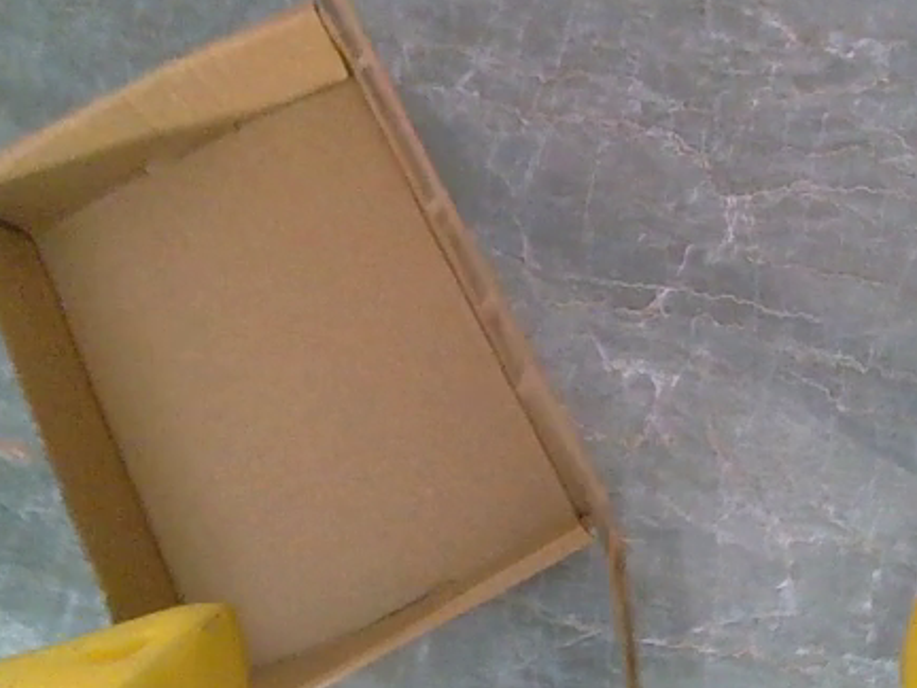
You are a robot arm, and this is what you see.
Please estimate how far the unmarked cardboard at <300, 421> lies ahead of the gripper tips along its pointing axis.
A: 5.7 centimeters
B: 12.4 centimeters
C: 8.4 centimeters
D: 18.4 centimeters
D
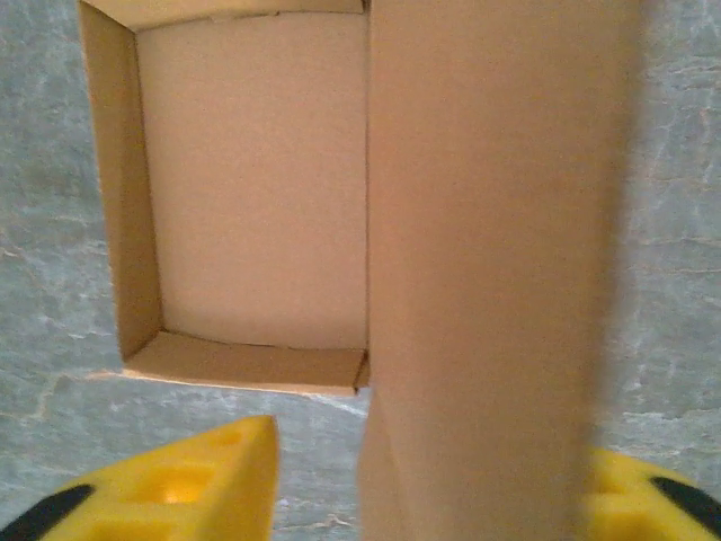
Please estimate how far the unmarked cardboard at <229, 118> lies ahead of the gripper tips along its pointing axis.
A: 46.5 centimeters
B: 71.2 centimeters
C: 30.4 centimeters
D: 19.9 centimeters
D
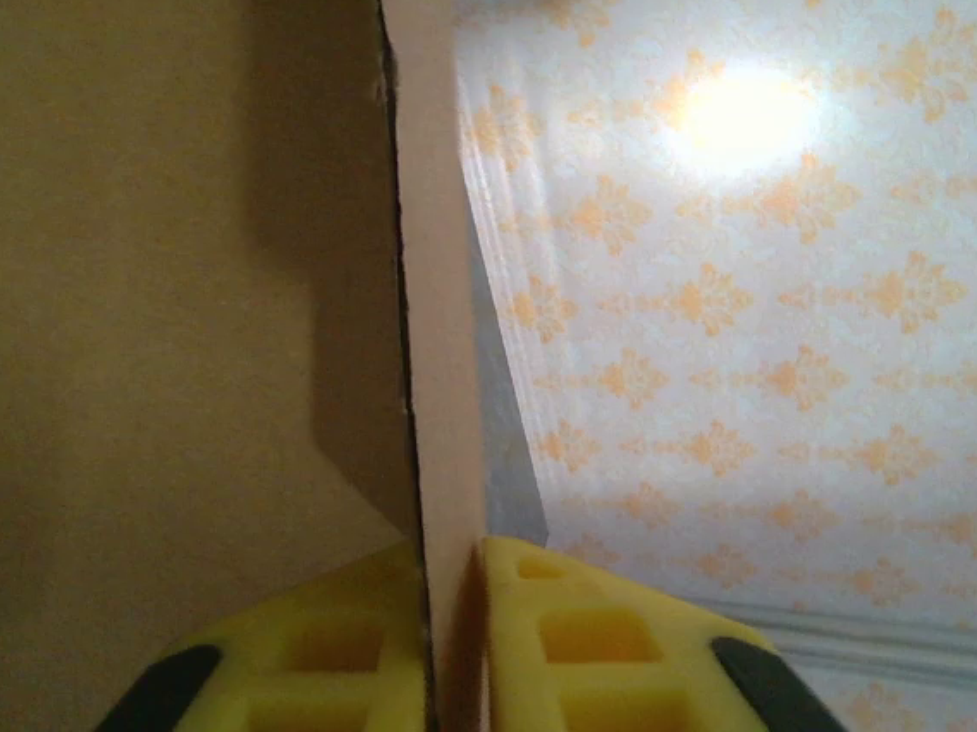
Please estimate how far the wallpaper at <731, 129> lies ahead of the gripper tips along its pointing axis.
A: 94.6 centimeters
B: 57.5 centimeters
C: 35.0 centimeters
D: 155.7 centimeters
C
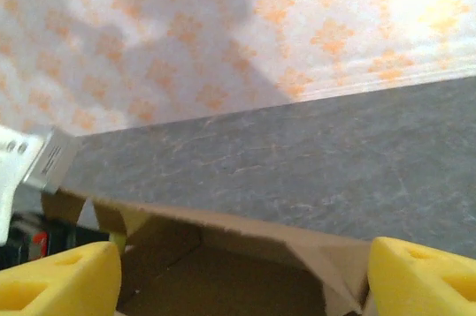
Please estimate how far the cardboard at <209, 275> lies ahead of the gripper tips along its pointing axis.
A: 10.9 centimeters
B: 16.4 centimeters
B
